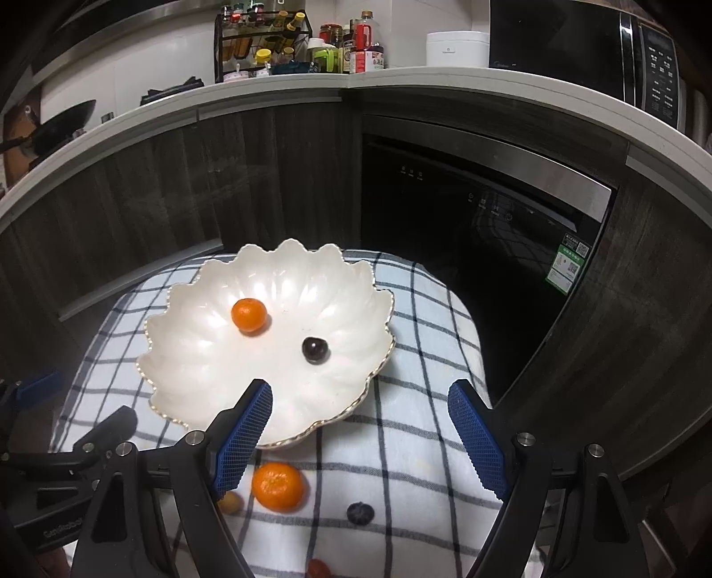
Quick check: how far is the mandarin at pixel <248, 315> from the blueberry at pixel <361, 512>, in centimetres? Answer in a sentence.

As the crow flies, the mandarin at pixel <248, 315> to the blueberry at pixel <361, 512> is 24.4 cm.

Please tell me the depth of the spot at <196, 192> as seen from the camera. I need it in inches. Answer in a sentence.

The spot at <196, 192> lies at roughly 20.7 in from the camera.

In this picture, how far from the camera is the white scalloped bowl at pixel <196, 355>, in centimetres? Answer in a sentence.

The white scalloped bowl at pixel <196, 355> appears at a camera distance of 29.1 cm.

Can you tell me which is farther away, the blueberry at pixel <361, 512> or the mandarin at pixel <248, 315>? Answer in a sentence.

Of the blueberry at pixel <361, 512> and the mandarin at pixel <248, 315>, the more distant from the viewpoint is the mandarin.

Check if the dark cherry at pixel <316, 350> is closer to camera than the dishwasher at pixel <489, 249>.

yes

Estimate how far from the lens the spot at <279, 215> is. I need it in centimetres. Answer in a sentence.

From the lens, the spot at <279, 215> is about 69.1 cm away.

